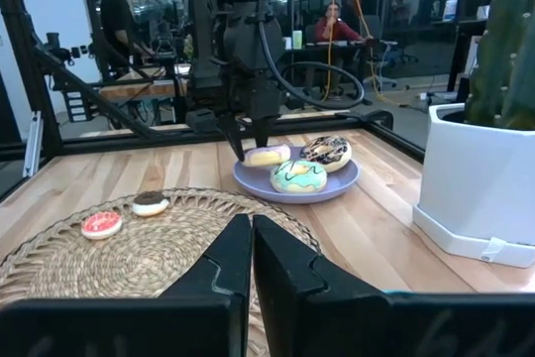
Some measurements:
Operator: Is the separation between the lavender plate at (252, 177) and the tool tip below 0.9 m? True or false?
Robot: True.
Operator: Which way is the white-green donut at (298, 178), left or right of the gripper jaws? Reply in plain English.
Robot: From what I can see, right.
Operator: Is the tiny red donut at (102, 224) less than 0.2 m away from the gripper tips or not? True or false?
Robot: False.
Operator: What's the approach-axis offset to the white-green donut at (298, 178) from the fingertips? (Unit: metres) Reply in plain English.
Robot: Close to 0.342 m.
